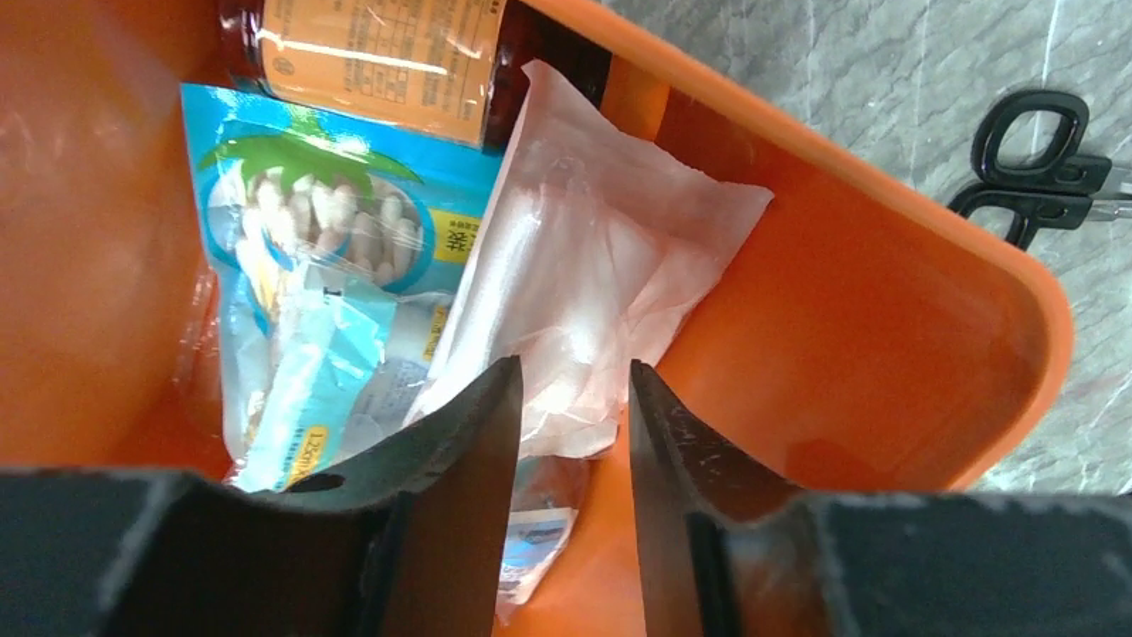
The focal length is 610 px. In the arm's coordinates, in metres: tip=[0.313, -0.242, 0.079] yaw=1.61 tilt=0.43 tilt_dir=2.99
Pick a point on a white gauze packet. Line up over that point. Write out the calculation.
White gauze packet: pixel (580, 283)
Going straight down, the gripper lands at: (573, 349)
Error right in the image: about 0.002 m
Error up in the image: about 0.020 m
Image right, in the arm's axes = (cos(yaw), sin(yaw)) = (cos(1.61), sin(1.61)) = (-0.039, 0.999)
Image up, in the arm's axes = (-sin(yaw), cos(yaw)) = (-0.999, -0.039)
Move = error right * image right + error up * image up = 0.002 * (-0.039, 0.999) + 0.020 * (-0.999, -0.039) = (-0.020, 0.001) m
Goal = tip + move = (0.313, -0.242) + (-0.020, 0.001) = (0.293, -0.241) m
Distance to move = sqrt((-0.020)^2 + 0.001^2) = 0.02002 m
Lined up already (within 0.02 m)? 0.02002 >= 0.02, so no
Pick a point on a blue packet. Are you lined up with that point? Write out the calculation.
Blue packet: pixel (326, 226)
Going straight down, the gripper lands at: (573, 349)
Error right in the image: about -0.060 m
Error up in the image: about 0.031 m
Image right, in the arm's axes = (cos(yaw), sin(yaw)) = (cos(1.61), sin(1.61)) = (-0.039, 0.999)
Image up, in the arm's axes = (-sin(yaw), cos(yaw)) = (-0.999, -0.039)
Move = error right * image right + error up * image up = -0.060 * (-0.039, 0.999) + 0.031 * (-0.999, -0.039) = (-0.029, -0.061) m
Goal = tip + move = (0.313, -0.242) + (-0.029, -0.061) = (0.284, -0.303) m
Distance to move = sqrt((-0.029)^2 + (-0.061)^2) = 0.068 m
Lined up (within 0.02 m)? 0.068 >= 0.02, so no
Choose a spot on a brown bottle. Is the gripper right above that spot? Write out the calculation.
Brown bottle: pixel (383, 26)
Going straight down, the gripper lands at: (573, 349)
Error right in the image: about -0.039 m
Error up in the image: about 0.077 m
Image right, in the arm's axes = (cos(yaw), sin(yaw)) = (cos(1.61), sin(1.61)) = (-0.039, 0.999)
Image up, in the arm's axes = (-sin(yaw), cos(yaw)) = (-0.999, -0.039)
Move = error right * image right + error up * image up = -0.039 * (-0.039, 0.999) + 0.077 * (-0.999, -0.039) = (-0.075, -0.042) m
Goal = tip + move = (0.313, -0.242) + (-0.075, -0.042) = (0.238, -0.284) m
Distance to move = sqrt((-0.075)^2 + (-0.042)^2) = 0.086 m
Lined up (within 0.02 m)? 0.086 >= 0.02, so no
